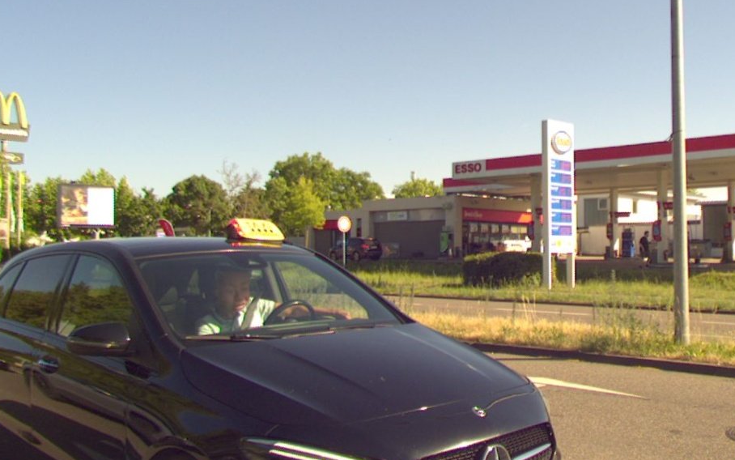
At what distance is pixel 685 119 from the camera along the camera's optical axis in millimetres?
9470

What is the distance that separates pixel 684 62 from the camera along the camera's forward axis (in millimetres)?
9544

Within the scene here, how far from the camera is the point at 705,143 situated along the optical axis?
3441 centimetres

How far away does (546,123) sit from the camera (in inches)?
1203

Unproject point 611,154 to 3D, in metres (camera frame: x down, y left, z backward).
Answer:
(-3.56, -11.79, -37.93)

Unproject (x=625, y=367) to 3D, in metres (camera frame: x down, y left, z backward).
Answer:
(1.55, -3.00, -9.11)

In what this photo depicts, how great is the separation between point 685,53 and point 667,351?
3.59 metres

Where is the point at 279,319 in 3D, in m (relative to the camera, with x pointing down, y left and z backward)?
(0.57, 0.56, -5.38)

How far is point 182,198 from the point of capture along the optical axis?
73933 millimetres

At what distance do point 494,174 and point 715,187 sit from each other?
654 inches

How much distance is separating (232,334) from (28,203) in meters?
81.7

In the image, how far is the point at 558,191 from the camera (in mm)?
30885

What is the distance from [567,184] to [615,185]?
18.9 m

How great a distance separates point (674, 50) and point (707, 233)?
53670 mm

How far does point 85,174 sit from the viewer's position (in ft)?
243

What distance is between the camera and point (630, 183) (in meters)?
47.0

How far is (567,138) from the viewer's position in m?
31.3

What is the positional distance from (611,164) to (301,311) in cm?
3500

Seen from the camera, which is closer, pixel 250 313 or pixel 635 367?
pixel 250 313

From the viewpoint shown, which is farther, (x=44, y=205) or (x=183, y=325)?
(x=44, y=205)

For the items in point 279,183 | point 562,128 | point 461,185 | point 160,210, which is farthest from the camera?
point 279,183

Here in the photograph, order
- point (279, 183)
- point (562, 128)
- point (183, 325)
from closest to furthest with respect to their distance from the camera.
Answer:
point (183, 325) < point (562, 128) < point (279, 183)

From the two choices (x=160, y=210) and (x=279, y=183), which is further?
(x=279, y=183)
